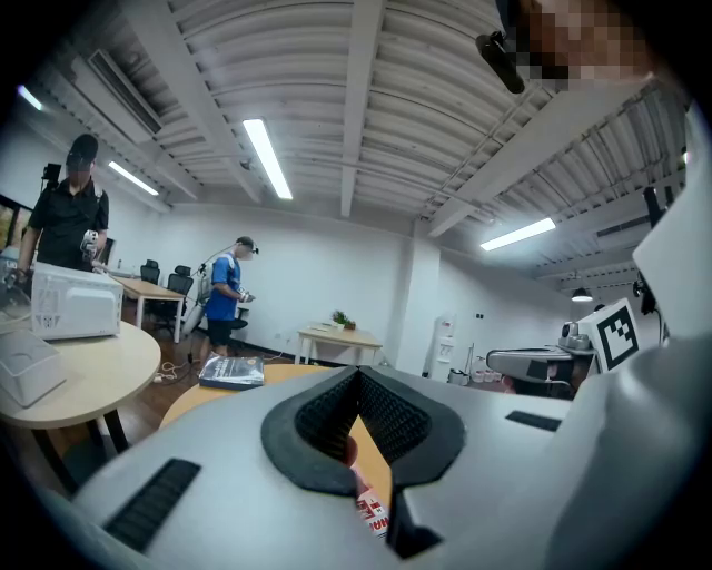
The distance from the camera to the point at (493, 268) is 326 cm.
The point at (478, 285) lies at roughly 319 cm from the camera.
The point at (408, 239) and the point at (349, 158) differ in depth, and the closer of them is the point at (349, 158).
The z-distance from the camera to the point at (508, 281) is 326 cm.
